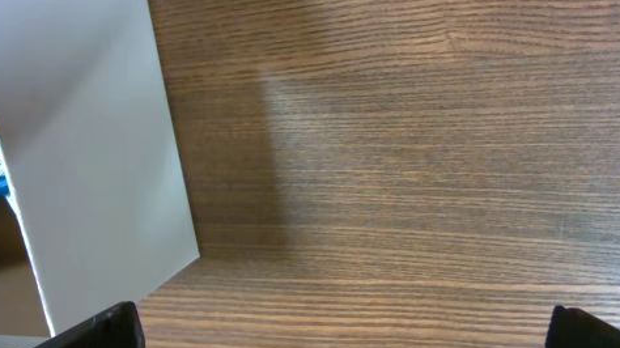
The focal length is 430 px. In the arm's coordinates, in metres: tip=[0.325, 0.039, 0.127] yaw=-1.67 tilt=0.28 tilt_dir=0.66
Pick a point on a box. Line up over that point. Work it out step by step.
Box: at (50, 0)
Where the gripper would land: (407, 177)
Gap right in the picture ≈ -0.145 m
Gap up in the picture ≈ 0.083 m
Picture right, in the arm's axes = (cos(yaw), sin(yaw)) = (cos(-1.67), sin(-1.67)) = (-0.099, -0.995)
Picture up, in the arm's axes = (-sin(yaw), cos(yaw)) = (0.995, -0.099)
Move = gap right * picture right + gap up * picture up = -0.145 * (-0.099, -0.995) + 0.083 * (0.995, -0.099) = (0.097, 0.136) m
Target = tip + move = (0.325, 0.039) + (0.097, 0.136) = (0.422, 0.175) m
Distance to move = sqrt(0.097^2 + 0.136^2) = 0.167 m
Already lined up (within 0.02 m)? 0.167 >= 0.02, so no
